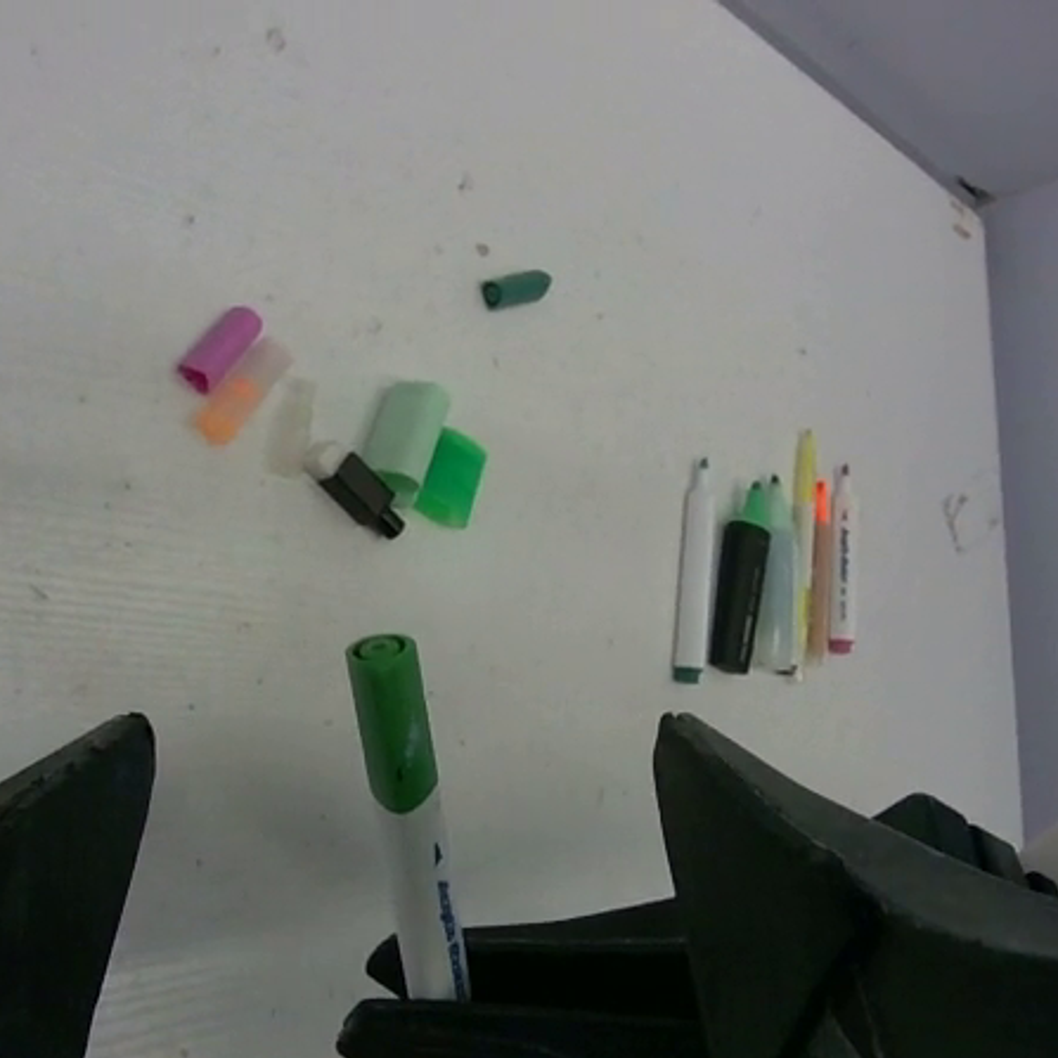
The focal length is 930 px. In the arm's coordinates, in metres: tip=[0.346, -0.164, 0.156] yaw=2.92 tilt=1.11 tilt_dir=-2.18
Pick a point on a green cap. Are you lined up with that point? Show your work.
Green cap: at (455, 474)
Spot straight below the gripper: (381, 726)
Gap right in the picture: about 0.118 m
Gap up in the picture: about 0.088 m
Picture right, in the arm's axes = (cos(yaw), sin(yaw)) = (cos(2.92), sin(2.92)) = (-0.976, 0.220)
Picture up, in the arm's axes = (-sin(yaw), cos(yaw)) = (-0.220, -0.976)
Move = gap right * picture right + gap up * picture up = 0.118 * (-0.976, 0.220) + 0.088 * (-0.220, -0.976) = (-0.135, -0.060) m
New position = tip + move = (0.346, -0.164) + (-0.135, -0.060) = (0.211, -0.224) m
Length of the move = sqrt((-0.135)^2 + (-0.060)^2) = 0.148 m
Lined up (within 0.02 m)? 0.148 >= 0.02, so no
